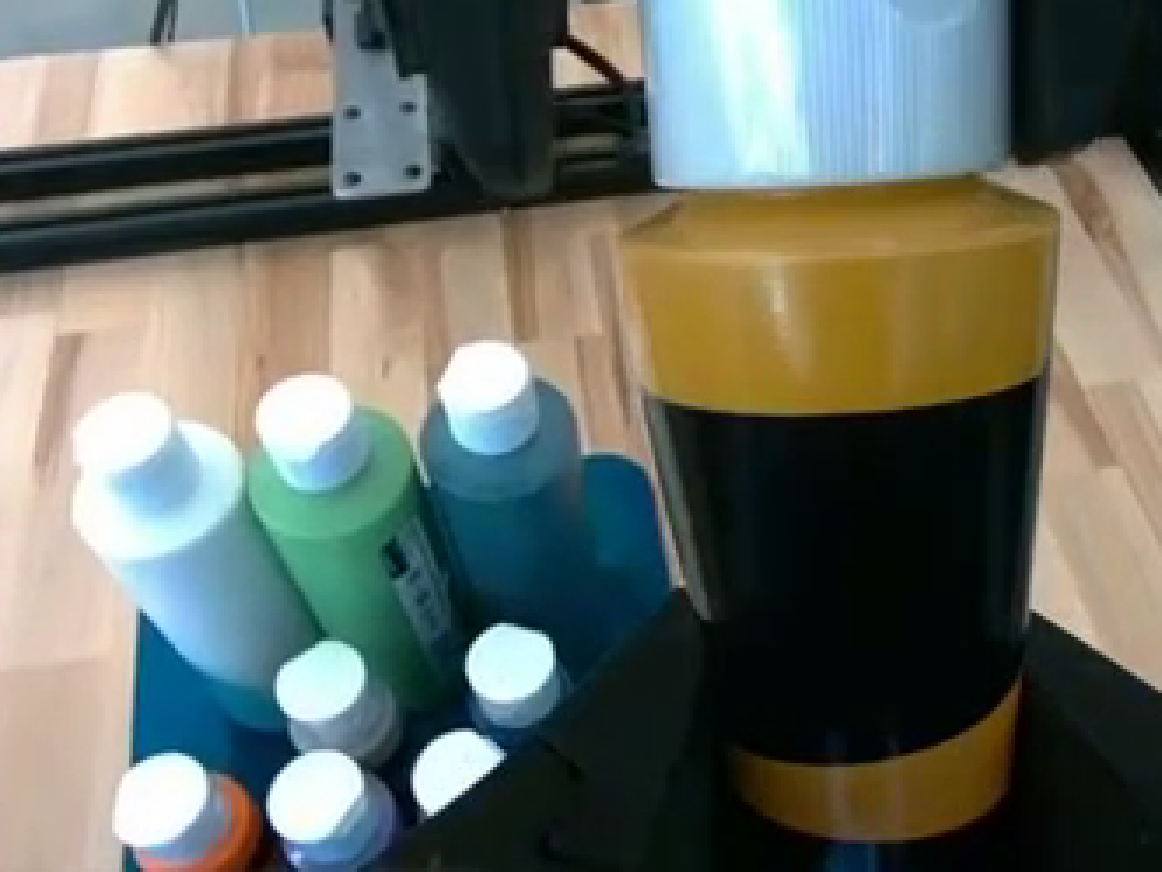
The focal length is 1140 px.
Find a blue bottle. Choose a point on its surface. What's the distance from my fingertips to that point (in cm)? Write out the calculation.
Where the fingertips would meet: at (850, 646), depth ≈ 11.0 cm
Blue bottle: at (498, 443), depth ≈ 34.2 cm
Ahead = object depth - fingertip depth = 34.2 - 11.0 = 23.2 cm
Right of the fingertips ≈ -8.4 cm
Down from the fingertips ≈ -2.1 cm
Total distance = √(ahead² + right² + down²) = √(23.2² + (-8.4)² + (-2.1)²) = 24.8 cm
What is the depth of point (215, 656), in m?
0.387
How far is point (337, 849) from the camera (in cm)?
33.0
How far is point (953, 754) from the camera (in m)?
0.089
